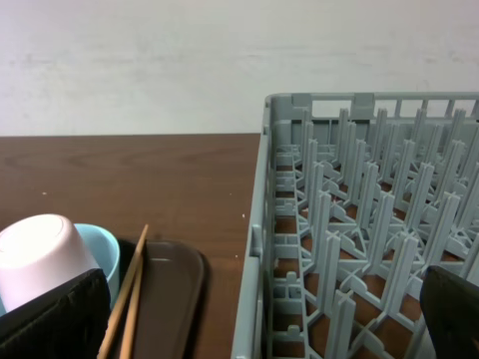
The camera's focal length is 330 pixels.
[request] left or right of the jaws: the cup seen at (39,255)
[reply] Left!
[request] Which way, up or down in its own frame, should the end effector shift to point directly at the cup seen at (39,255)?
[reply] Move down.
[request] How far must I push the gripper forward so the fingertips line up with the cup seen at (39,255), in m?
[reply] That'd be 0.112 m.
